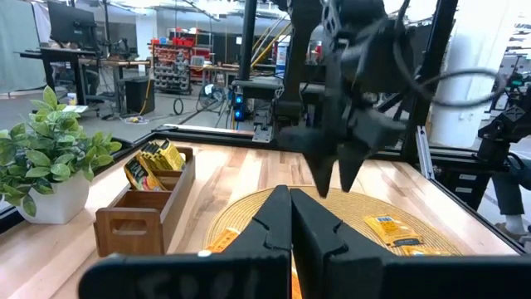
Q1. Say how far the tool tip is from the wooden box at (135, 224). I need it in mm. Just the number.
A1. 278

